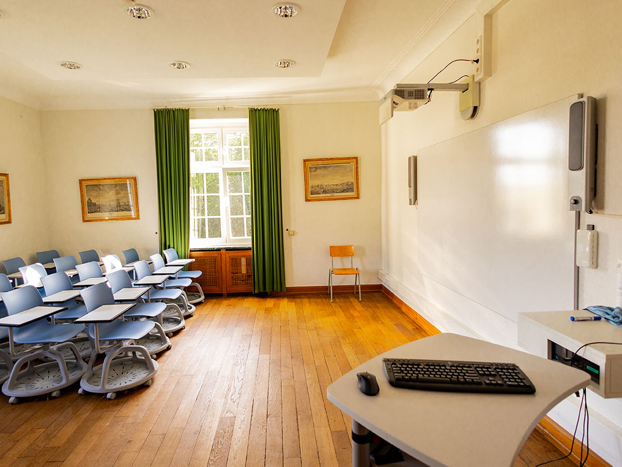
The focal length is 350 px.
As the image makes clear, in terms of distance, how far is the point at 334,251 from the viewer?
18.3 ft

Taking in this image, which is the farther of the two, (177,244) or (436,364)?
(177,244)

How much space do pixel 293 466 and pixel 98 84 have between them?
511 centimetres

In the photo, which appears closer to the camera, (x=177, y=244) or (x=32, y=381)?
(x=32, y=381)

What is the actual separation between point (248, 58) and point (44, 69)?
7.09 ft

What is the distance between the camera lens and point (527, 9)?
92.3 inches

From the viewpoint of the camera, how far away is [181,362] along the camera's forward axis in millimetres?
3345

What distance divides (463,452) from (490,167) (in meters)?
2.30

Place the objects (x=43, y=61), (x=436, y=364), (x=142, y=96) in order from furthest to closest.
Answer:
(x=142, y=96) → (x=43, y=61) → (x=436, y=364)

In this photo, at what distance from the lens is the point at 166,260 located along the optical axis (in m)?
5.50

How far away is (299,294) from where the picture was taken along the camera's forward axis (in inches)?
224

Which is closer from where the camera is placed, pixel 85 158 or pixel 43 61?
pixel 43 61

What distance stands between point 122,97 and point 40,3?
3131 mm

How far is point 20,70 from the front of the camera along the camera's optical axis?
4087mm

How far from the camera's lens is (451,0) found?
9.42 feet

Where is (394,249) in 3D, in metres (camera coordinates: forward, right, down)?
(5.12, 1.21, 0.22)

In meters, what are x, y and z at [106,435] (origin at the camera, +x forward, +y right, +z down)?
(2.30, -1.37, 1.35)

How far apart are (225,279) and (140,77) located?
3153mm

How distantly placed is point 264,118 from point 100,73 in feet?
7.76

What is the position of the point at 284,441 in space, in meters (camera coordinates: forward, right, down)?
(2.26, -0.18, 1.33)

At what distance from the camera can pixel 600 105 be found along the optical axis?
1.88m

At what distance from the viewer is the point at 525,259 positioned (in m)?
2.45

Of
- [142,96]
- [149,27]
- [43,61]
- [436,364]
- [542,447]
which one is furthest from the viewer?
[142,96]
